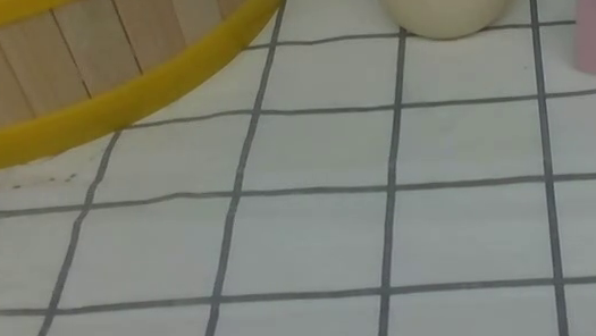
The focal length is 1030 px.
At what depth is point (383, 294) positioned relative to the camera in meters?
0.278

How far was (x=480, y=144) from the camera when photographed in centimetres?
30.9

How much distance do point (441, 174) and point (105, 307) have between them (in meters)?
0.105

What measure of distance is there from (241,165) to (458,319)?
9.8 cm

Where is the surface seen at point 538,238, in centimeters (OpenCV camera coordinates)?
(6.6, 2.0, 27.7)

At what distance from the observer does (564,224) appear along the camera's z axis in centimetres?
28.0

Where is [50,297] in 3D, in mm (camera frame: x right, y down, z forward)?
(-72, 38, 316)

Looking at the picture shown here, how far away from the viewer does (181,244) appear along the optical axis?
1.031 ft

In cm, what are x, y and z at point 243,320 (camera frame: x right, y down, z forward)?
(-1.5, 4.2, 28.7)

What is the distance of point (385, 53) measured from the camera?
1.167 ft

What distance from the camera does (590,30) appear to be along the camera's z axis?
1.042 feet

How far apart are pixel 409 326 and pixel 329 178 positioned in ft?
0.208

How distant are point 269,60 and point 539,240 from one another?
0.437 feet

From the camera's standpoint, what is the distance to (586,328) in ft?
0.831

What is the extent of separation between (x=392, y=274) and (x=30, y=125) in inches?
5.52

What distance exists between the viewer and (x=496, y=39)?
350 mm

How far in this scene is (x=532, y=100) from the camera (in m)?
0.321
